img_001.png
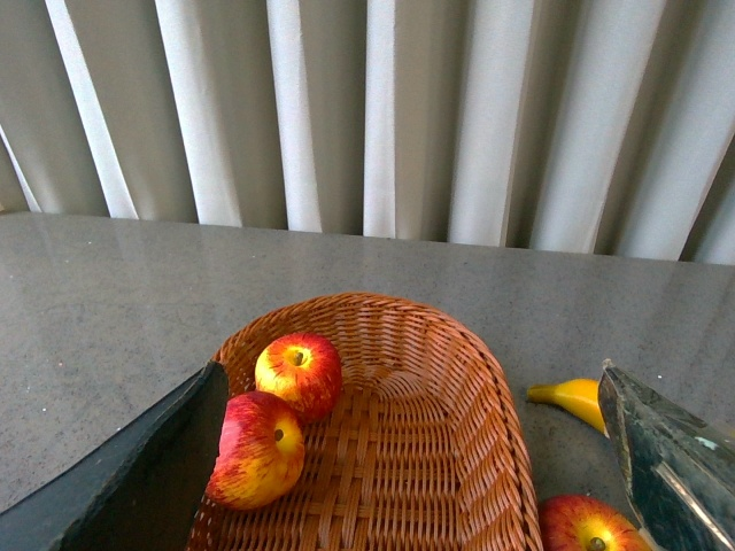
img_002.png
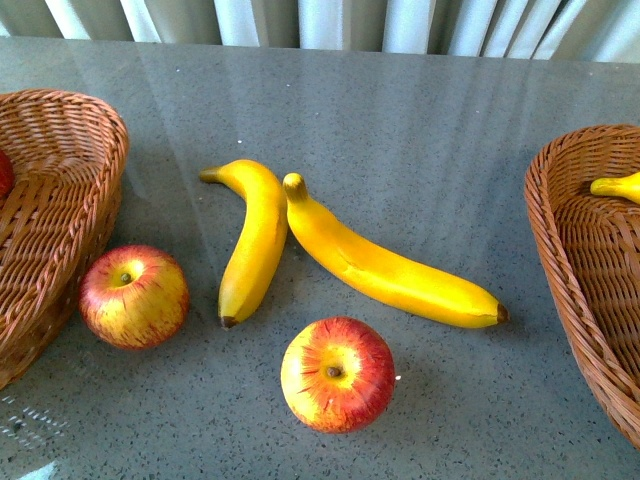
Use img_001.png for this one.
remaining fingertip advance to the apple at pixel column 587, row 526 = 7.8 cm
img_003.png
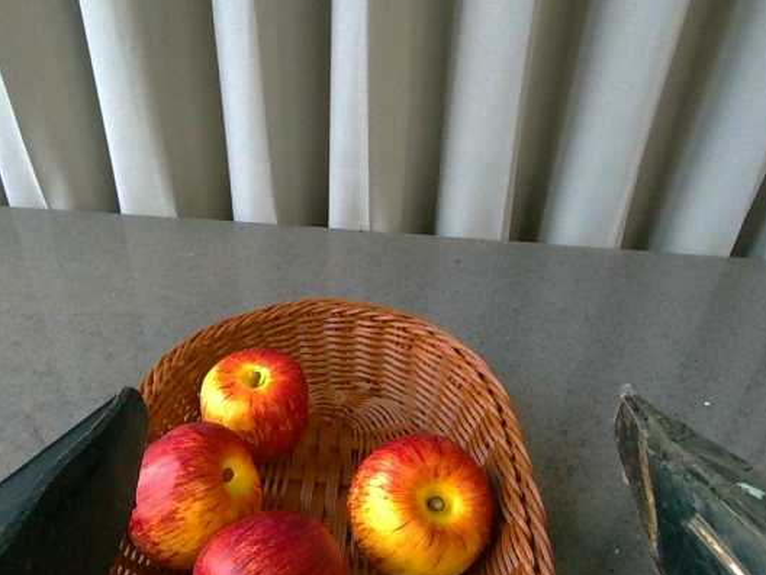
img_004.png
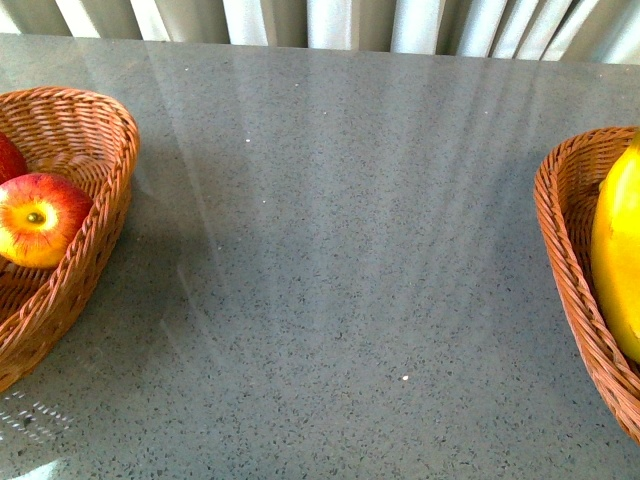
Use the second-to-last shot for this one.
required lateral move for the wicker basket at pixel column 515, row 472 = right
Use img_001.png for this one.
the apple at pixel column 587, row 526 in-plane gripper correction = right by 11.8 cm, down by 18.2 cm
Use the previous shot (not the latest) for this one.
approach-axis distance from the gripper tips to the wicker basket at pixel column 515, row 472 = 13.4 cm
